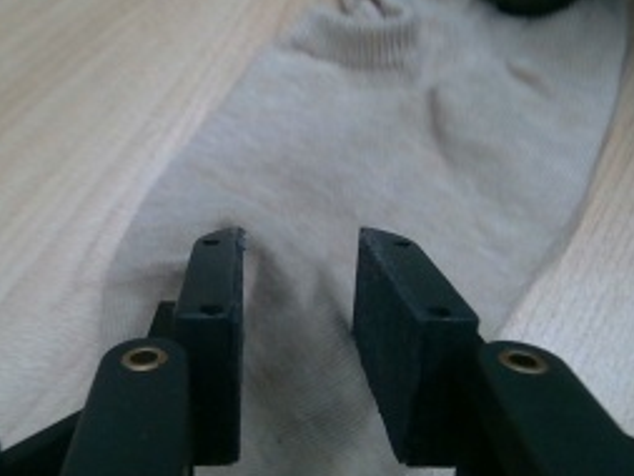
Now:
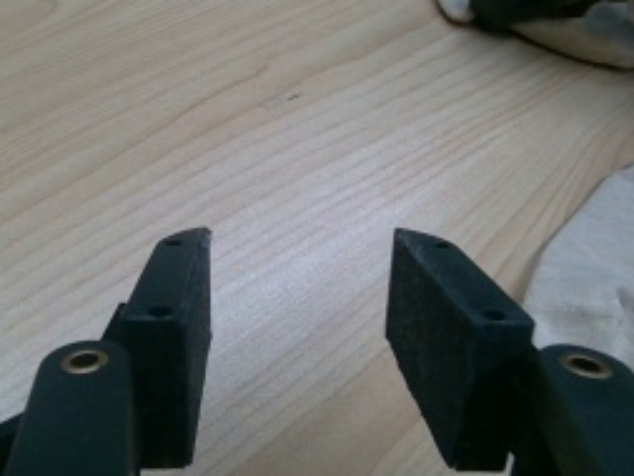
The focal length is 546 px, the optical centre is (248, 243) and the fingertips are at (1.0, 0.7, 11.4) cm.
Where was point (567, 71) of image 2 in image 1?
out of view
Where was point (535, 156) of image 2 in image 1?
[171, 48]
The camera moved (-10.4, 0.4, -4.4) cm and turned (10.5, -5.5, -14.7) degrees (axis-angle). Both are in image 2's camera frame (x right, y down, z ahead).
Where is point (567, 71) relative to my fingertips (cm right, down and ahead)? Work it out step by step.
Match in image 1: out of view, so can't triangulate
Depth by eye: about 23.7 cm
Right of the camera: about 14.0 cm
Down from the camera: about -7.6 cm
Offset = (right, down, depth) - fingertips = (14.0, -7.6, 23.7) - (1.0, 0.7, 11.4) = (13.0, -8.3, 12.3) cm
Between the fingers? no
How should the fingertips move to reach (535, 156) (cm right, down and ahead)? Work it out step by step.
Match in image 1: (171, 48)
Lens distortion: small
With the camera's turn undone = (171, 48) rotated by (-10.5, 5.5, 14.7) degrees = (263, 149)
Disparity in x = 263 - 535 = -272 px
Pixels from centre = 263 - 248 = 15 px
Depth = (focal length * move right - pixels from centre * move ahead) / disparity = (546 * (-10.4) - 15 * (-4.4)) / (-272) = (-5678.4 - (-66)) / (-272) = -5612.4 / (-272) = 20.6 cm
Right of the camera = (x - centre x) * depth / focal length = (535 - 248) * 20.6 / 546 = 10.8 cm
Down from the camera = (y - centre y) * depth / focal length = (156 - 243) * 20.6 / 546 = -3.3 cm
Offset = (right, down, depth) - fingertips = (10.8, -3.3, 20.6) - (1.0, 0.7, 11.4) = (9.8, -4.0, 9.2) cm
Between the fingers? no
